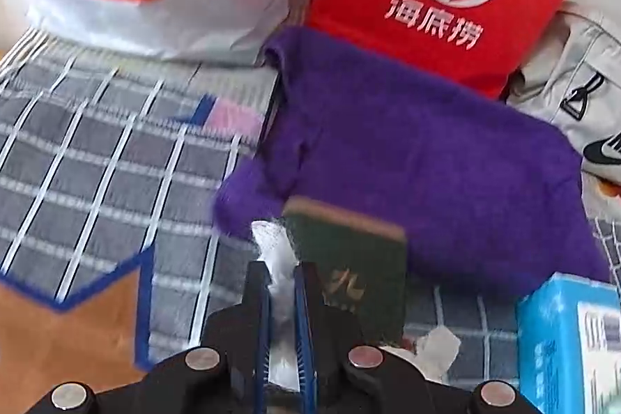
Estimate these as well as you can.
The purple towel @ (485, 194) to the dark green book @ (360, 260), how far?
0.206 metres.
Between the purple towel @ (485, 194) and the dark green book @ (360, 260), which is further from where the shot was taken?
The purple towel.
